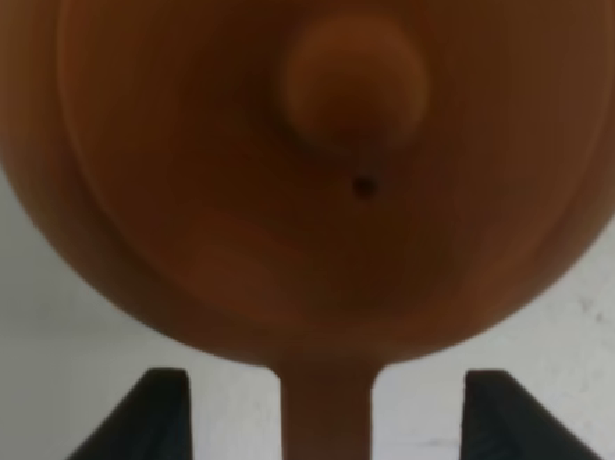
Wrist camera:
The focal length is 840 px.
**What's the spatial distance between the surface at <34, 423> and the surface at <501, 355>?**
9.0 cm

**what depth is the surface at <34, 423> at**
The surface at <34, 423> sits about 16.4 cm away.

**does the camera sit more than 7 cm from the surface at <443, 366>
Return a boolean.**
true

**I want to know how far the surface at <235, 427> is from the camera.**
Close to 16.5 cm.

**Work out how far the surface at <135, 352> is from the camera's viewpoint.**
Its depth is about 16.0 cm.

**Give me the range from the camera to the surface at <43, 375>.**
About 16.1 cm.

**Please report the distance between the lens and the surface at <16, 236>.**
The depth is 15.3 cm.

